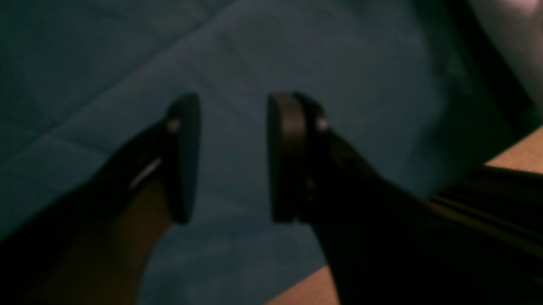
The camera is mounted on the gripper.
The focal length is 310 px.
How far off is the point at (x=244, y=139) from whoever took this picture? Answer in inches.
Around 7.6 in.
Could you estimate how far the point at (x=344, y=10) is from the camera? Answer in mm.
187 mm from the camera.
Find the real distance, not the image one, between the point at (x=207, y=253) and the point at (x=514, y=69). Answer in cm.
Around 20.8 cm, point to point.
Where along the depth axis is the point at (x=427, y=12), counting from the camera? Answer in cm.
The point at (x=427, y=12) sits about 18.8 cm away.
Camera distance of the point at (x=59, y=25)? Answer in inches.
Somewhere near 7.2 in.
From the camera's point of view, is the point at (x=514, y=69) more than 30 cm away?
No
